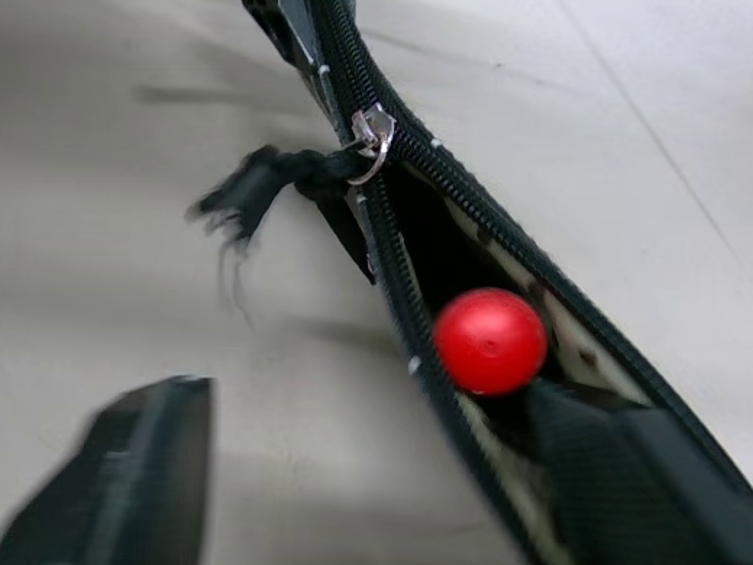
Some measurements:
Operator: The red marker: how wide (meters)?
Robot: 0.024
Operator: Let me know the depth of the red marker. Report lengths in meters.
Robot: 0.125
